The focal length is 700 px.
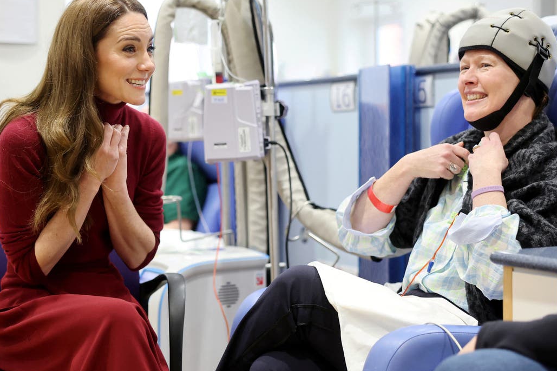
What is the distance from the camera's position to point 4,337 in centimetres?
155

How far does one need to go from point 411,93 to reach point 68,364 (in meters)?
1.57

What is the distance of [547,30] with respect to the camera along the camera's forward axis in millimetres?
1632

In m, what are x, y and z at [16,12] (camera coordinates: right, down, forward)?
(-1.04, -0.69, 2.79)

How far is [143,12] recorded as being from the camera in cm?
170

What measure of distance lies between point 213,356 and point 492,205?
1.39 meters

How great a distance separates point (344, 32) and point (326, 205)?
13.1ft

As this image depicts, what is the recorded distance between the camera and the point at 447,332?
1279mm

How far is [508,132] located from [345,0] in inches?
214

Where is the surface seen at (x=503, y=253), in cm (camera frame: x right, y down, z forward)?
(36, 11, 114)

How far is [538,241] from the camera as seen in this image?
1.38 metres

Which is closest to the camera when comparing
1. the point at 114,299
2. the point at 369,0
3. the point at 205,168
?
the point at 114,299

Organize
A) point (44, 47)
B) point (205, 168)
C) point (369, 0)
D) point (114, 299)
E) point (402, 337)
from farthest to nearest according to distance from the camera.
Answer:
point (369, 0), point (205, 168), point (44, 47), point (114, 299), point (402, 337)

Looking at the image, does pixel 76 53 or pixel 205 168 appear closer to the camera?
pixel 76 53

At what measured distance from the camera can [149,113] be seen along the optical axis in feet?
9.11

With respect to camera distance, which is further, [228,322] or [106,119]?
[228,322]

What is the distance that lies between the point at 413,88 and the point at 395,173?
928mm

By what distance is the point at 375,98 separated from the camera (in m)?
2.54

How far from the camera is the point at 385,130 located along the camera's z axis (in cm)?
249

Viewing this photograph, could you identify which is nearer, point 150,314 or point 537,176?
point 537,176

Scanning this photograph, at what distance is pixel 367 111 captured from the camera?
102 inches

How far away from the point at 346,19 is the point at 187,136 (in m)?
4.35

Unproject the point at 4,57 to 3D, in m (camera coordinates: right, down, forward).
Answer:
(-1.10, -0.51, 2.80)
